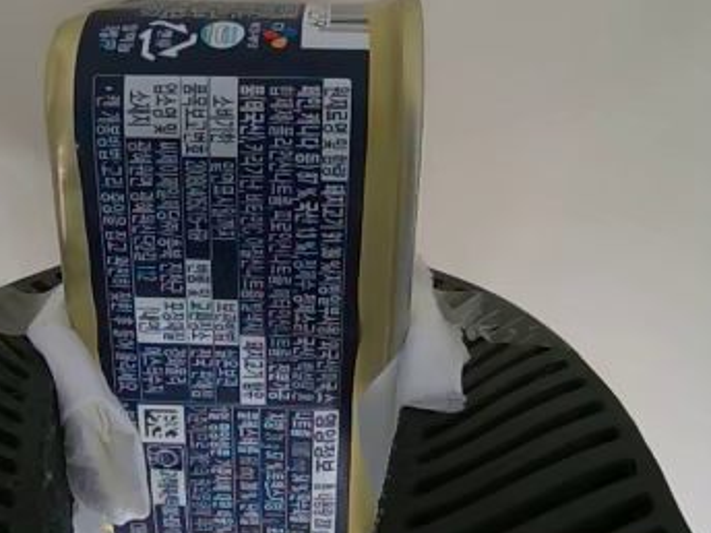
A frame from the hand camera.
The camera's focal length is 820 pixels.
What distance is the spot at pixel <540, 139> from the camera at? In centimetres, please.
Looks like 20 cm.
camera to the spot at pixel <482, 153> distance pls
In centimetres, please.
19 cm from the camera.
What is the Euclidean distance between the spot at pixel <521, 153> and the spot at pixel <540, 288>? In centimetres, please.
About 4 cm.
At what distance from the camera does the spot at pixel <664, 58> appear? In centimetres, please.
Estimated at 19 cm.
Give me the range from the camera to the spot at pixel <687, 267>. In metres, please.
Looks like 0.21 m.
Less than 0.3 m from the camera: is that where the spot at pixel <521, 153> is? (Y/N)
Y
